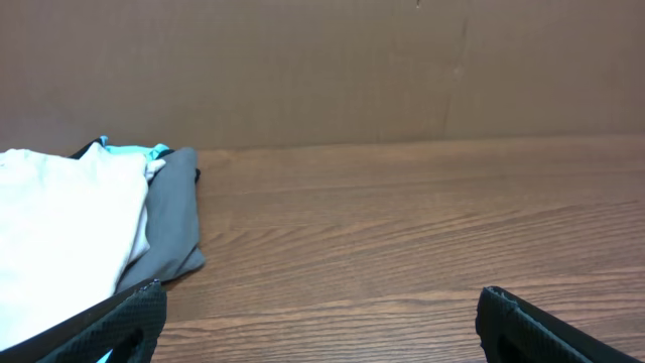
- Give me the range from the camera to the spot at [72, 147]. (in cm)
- about 56.2cm
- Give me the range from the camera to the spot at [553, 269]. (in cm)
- about 35.4cm
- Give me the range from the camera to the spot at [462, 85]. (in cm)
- about 64.1cm
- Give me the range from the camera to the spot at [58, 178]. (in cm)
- about 36.3cm
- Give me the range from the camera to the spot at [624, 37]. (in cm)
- about 65.4cm
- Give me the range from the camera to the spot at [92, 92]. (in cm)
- about 52.4cm
